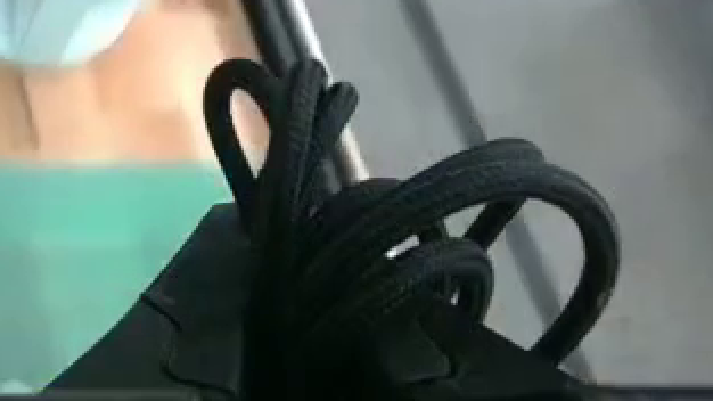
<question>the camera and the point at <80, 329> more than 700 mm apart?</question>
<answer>nope</answer>
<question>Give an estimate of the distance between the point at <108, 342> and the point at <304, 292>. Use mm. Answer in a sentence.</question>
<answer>It comes to 25 mm.</answer>
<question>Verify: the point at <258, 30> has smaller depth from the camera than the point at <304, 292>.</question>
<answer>nope</answer>
